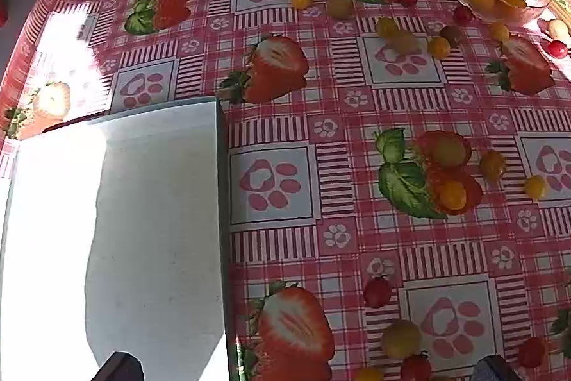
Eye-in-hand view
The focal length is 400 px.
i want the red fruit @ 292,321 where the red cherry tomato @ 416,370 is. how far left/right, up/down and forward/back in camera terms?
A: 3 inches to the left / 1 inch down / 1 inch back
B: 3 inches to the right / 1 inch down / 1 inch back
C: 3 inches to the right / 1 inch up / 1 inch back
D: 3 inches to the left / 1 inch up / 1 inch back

B

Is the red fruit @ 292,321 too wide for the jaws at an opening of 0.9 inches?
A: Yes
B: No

A

